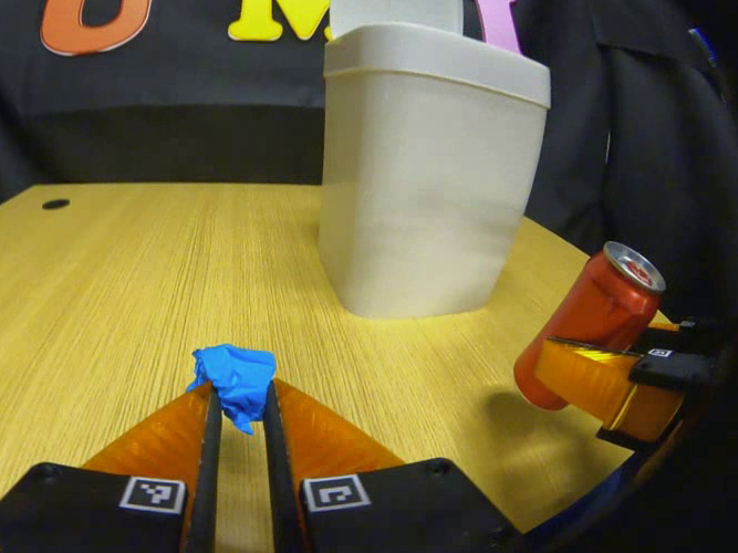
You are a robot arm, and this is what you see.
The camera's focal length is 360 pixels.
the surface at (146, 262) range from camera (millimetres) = 342
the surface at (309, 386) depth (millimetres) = 249
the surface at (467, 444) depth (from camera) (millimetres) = 228
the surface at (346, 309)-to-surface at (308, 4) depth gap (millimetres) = 164
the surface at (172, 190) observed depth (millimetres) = 544
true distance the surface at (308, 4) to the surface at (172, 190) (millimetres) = 518
